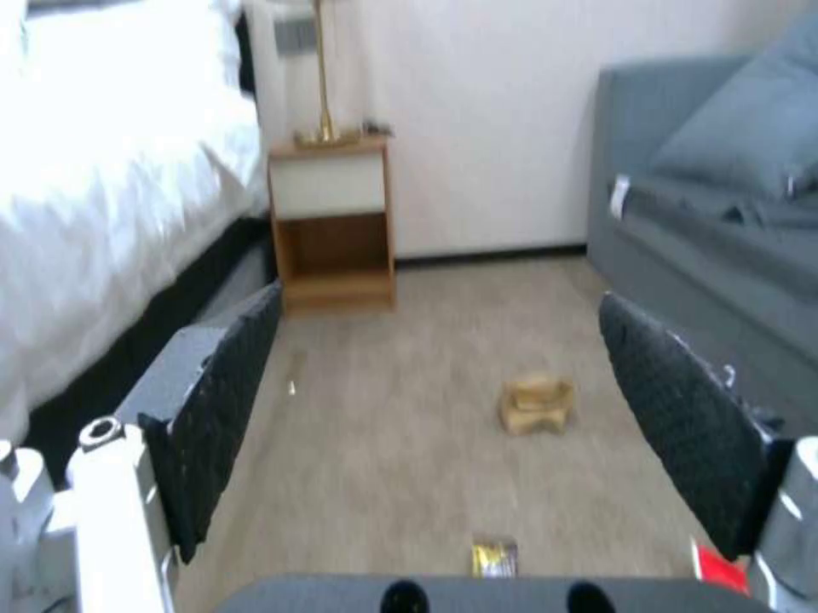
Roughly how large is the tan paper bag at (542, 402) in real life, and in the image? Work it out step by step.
True size ~ 17.4 cm
Endpoints: (498, 405), (573, 400)
Apparent size = sqrt((573 - 498)**2 + (405 - 400)**2) = 75 px
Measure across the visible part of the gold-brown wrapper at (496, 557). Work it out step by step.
True size ~ 7.7 cm
Endpoints: (471, 557), (517, 557)
Apparent size = 517 - 471 = 46 px
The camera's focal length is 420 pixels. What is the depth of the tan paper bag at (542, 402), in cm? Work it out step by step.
Distance = focal length * true size / apparent size = 420 * 17.4 / 75 = 97.4 cm
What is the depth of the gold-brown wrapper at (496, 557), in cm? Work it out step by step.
Distance = focal length * true size / apparent size = 420 * 7.7 / 46 = 70.3 cm
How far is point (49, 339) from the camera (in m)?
0.518
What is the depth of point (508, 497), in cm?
81.0
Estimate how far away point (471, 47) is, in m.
1.566
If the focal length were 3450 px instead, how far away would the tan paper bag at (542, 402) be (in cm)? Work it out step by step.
Distance = focal length * true size / apparent size = 3450 * 17.4 / 75 = 800.4 cm
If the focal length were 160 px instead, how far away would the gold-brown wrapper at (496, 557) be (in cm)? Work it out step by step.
Distance = focal length * true size / apparent size = 160 * 7.7 / 46 = 26.8 cm
